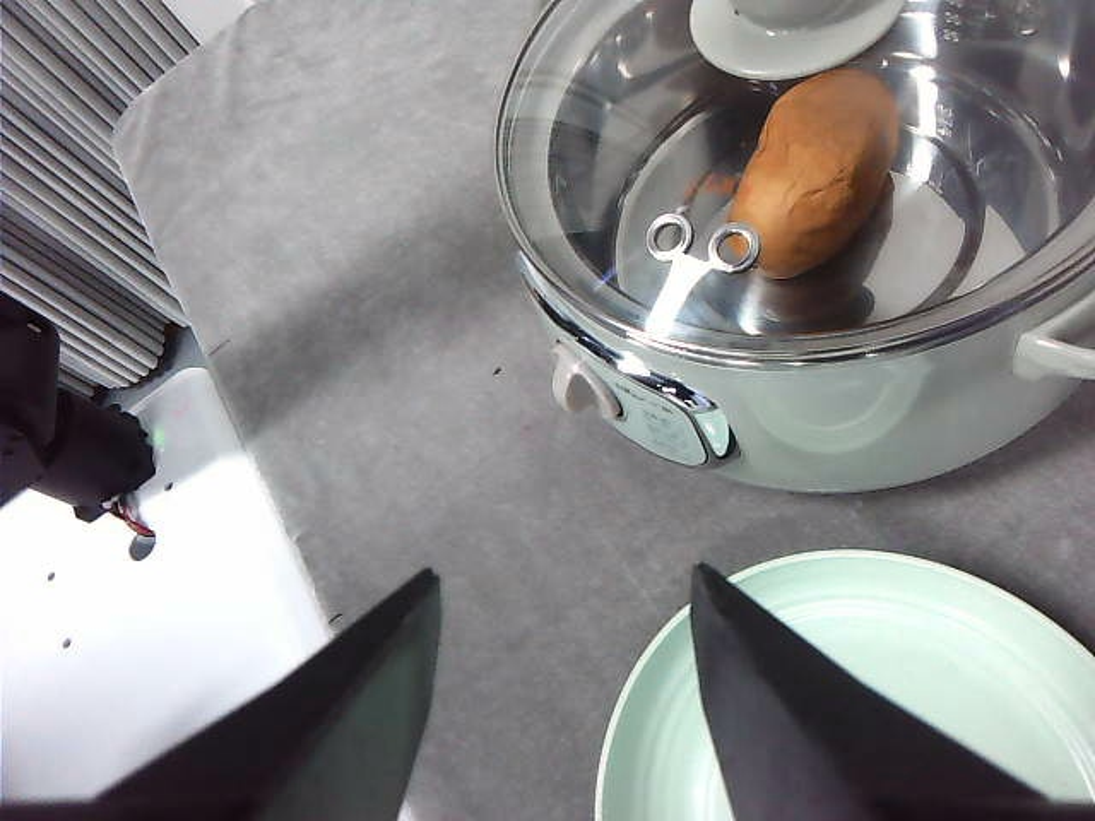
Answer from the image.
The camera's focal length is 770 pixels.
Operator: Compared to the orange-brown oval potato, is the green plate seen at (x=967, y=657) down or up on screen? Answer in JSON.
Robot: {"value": "down"}
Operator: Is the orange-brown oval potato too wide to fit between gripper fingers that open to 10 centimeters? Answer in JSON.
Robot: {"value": false}
